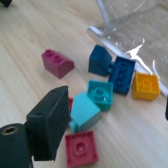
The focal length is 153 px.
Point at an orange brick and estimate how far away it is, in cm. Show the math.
Position in the image: (145, 86)
Edges: (146, 73), (146, 100)
Apparent size = 100 - 73 = 27 px
Physical size ≈ 3.7 cm
Depth = focal length * physical size / apparent size = 153 * 3.7 / 27 = 21.0 cm
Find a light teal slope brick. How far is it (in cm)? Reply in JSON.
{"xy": [85, 111], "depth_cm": 16.2}
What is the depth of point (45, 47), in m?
0.254
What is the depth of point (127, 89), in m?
0.213
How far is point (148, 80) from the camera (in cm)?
21.1
